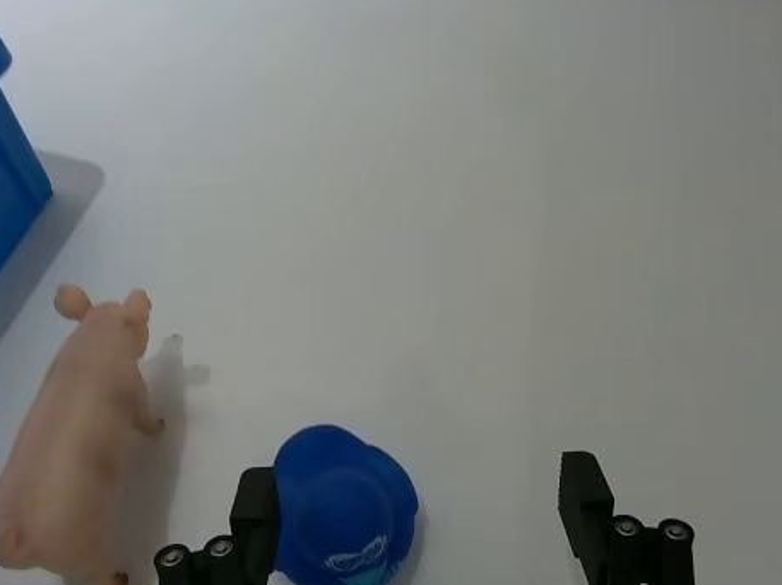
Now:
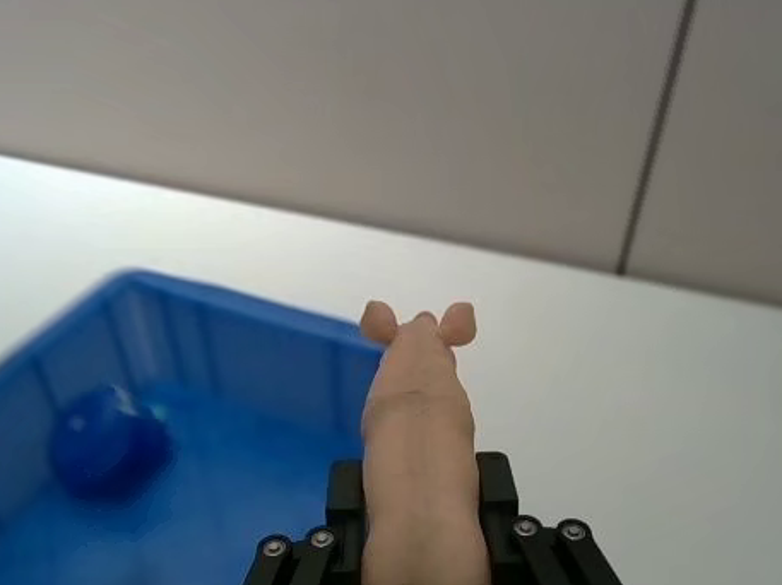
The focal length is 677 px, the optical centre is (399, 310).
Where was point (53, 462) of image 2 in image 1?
out of view
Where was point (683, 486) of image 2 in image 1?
[358, 162]
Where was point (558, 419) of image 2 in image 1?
[234, 117]
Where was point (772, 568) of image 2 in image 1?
[432, 225]
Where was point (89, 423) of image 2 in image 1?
out of view
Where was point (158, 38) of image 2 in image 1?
out of view
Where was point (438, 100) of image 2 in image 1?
out of view
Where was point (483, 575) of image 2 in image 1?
moved
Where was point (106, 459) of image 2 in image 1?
out of view
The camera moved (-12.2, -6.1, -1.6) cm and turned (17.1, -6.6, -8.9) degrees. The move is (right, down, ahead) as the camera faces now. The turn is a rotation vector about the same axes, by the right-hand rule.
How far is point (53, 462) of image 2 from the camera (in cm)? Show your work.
Same point in image 1: out of view, so can't triangulate
Depth ≈ 30.4 cm
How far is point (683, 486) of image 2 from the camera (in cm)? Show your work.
Same point in image 1: (358, 162)
Lens distortion: small
Without the rotation = (358, 162) rotated by (-17.1, 6.6, 8.9) degrees = (444, 367)
Disparity in x = 444 - 683 = -239 px
Pixels from centre = 444 - 399 = 45 px
Depth = (focal length · move right - pixels from centre · move ahead) / disparity = (677 · (-12.2) - 45 · (-1.6)) / (-239) = (-8259.4 - (-72)) / (-239) = -8187.4 / (-239) = 34.3 cm
